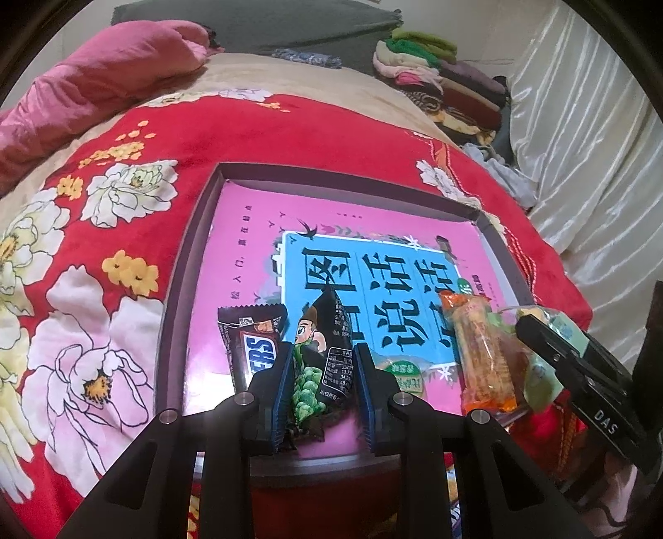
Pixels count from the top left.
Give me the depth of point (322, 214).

About 8.8 inches

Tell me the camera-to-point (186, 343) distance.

About 5.1 inches

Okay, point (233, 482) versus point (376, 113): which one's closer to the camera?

Point (233, 482)

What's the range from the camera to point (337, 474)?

About 3.7 inches

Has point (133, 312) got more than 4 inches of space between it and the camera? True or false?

True

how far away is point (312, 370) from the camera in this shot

About 4.1 inches

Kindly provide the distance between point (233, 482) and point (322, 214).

About 8.3 inches

